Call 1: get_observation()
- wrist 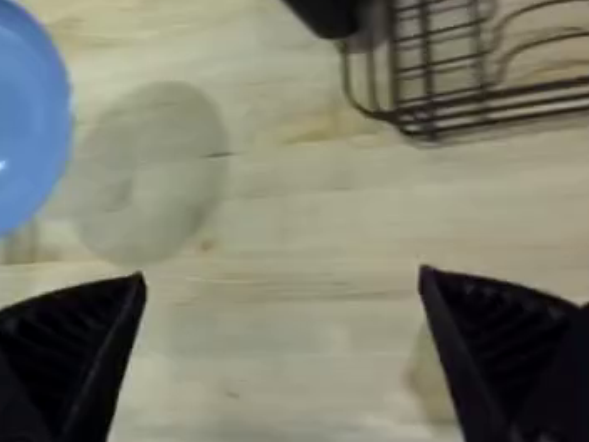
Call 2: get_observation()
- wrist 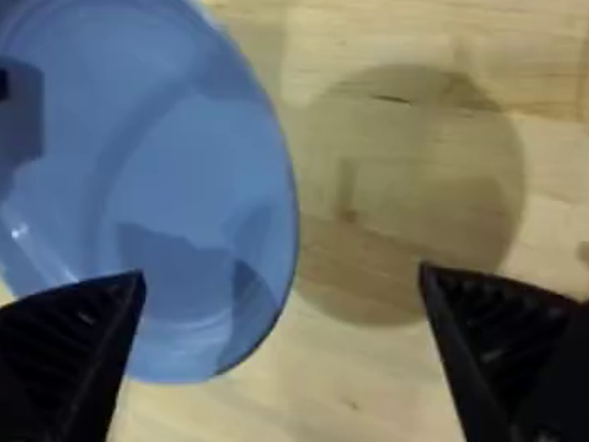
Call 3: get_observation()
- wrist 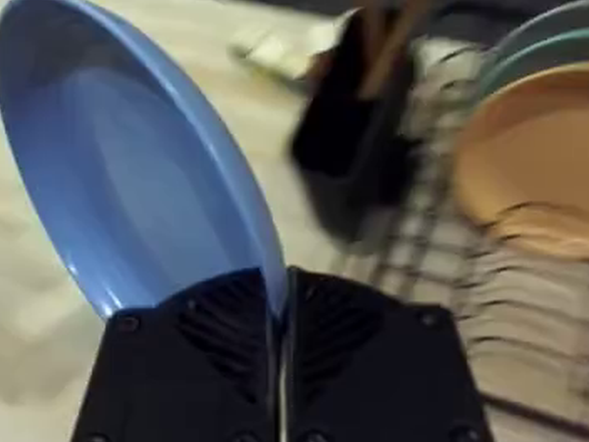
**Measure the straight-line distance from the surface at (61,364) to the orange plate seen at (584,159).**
Estimated: 443mm.

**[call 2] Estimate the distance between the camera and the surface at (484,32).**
392mm from the camera.

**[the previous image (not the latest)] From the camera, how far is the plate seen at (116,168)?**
It's roughly 257mm from the lens.

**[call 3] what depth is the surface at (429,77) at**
About 593mm.

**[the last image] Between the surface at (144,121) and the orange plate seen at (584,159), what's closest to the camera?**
Pretty sure it's the surface at (144,121).

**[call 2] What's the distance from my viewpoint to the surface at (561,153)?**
The depth is 367mm.

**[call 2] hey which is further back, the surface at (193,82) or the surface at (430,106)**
The surface at (430,106) is the farther one.

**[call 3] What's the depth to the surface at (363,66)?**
Its depth is about 487mm.

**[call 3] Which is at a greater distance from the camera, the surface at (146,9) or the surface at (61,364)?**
The surface at (146,9).

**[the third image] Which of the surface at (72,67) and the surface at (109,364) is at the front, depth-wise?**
The surface at (109,364) is closer to the camera.

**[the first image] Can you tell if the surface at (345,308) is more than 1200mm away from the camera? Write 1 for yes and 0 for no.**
0

